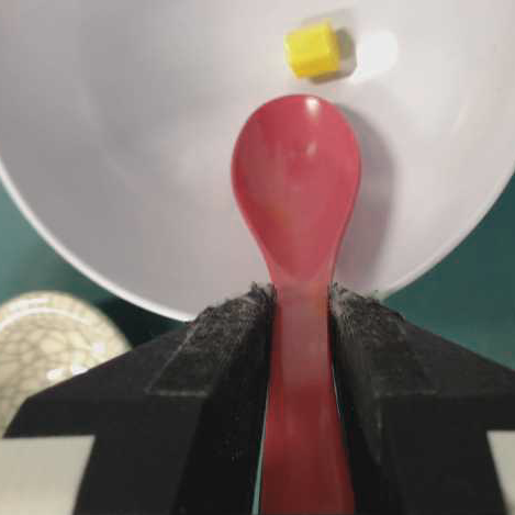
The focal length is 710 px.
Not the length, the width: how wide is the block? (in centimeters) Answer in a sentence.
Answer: Side to side, the width of the block is about 1.7 centimeters.
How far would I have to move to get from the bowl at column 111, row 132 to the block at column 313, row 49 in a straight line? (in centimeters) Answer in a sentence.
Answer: The distance from the bowl to the block is 6.7 centimeters.
